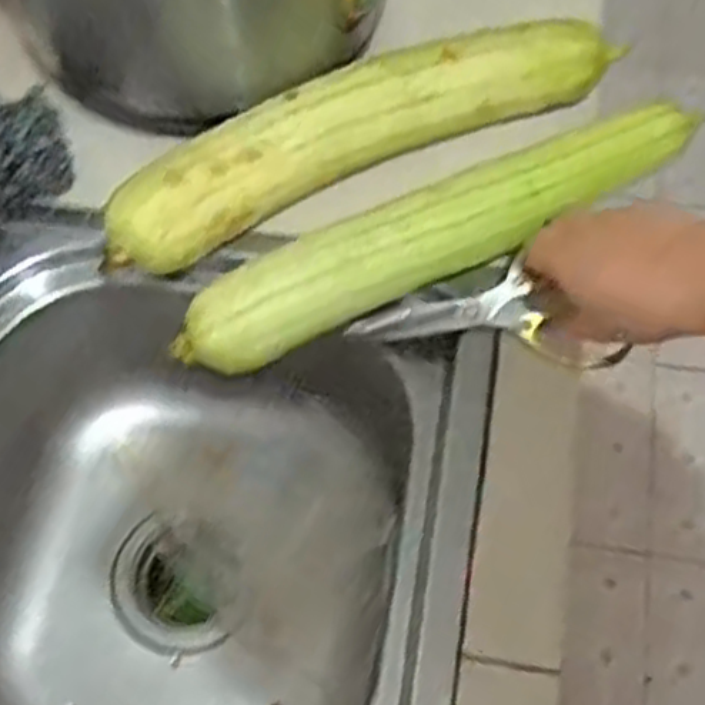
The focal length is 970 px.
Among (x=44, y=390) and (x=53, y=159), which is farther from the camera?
(x=44, y=390)

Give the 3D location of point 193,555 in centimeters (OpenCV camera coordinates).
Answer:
(-11.7, 14.9, 70.5)

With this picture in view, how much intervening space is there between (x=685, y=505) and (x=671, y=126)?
2.586ft

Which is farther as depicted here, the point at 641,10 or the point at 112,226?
the point at 641,10

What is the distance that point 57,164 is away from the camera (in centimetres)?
64.3

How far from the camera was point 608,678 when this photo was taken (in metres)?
1.23

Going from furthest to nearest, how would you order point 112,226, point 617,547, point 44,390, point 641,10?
point 641,10, point 617,547, point 44,390, point 112,226

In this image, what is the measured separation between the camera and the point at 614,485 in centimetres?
130.6

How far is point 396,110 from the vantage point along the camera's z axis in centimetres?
64.7

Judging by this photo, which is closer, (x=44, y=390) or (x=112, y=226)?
(x=112, y=226)

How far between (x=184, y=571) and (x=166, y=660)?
63 mm

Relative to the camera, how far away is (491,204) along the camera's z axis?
60.4cm

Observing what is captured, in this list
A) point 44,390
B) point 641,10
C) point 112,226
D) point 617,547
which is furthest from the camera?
point 641,10

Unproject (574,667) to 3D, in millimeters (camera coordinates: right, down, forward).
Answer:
(284, 403, 1231)

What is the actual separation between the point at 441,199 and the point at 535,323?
0.10m

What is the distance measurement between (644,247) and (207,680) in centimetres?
41.3

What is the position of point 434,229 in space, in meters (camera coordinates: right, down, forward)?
(0.051, -0.076, 0.599)

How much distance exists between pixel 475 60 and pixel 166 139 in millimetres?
221

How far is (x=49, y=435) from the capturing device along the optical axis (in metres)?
0.72

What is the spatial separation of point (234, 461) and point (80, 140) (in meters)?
0.26

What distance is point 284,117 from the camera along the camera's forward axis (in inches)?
24.44

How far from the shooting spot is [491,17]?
45.51 inches

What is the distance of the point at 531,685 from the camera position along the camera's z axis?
52.6cm
